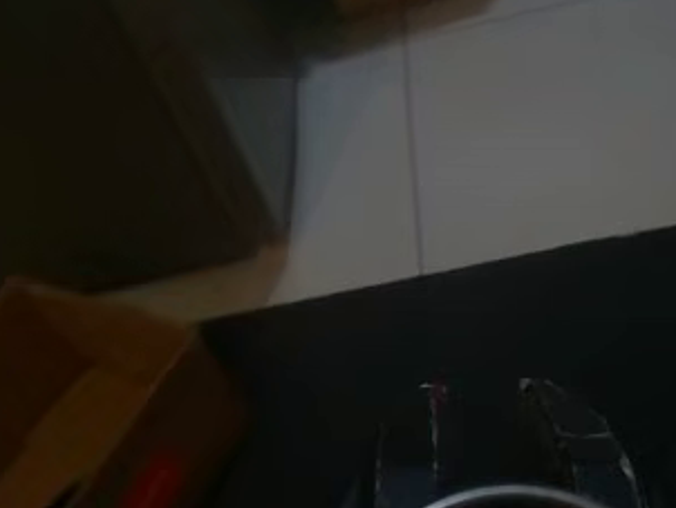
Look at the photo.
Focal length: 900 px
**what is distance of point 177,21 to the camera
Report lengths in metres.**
~1.048m

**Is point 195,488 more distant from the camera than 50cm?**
yes

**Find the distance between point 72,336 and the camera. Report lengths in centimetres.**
~118.4cm

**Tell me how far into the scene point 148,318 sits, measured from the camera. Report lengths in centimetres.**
~100.8cm

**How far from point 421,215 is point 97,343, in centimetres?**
~45.4cm

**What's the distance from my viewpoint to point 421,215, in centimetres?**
~123.3cm

